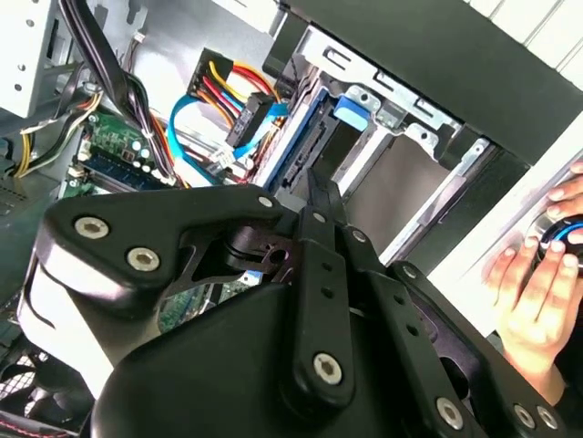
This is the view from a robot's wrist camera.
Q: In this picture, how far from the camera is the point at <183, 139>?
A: Approximately 13.3 inches
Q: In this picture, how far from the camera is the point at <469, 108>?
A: Approximately 6.1 inches
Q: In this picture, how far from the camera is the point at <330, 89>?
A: Approximately 6.8 inches
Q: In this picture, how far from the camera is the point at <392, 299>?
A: Approximately 3.7 inches
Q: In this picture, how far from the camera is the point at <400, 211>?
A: Approximately 9.9 inches
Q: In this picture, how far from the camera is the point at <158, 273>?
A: Approximately 2.7 inches
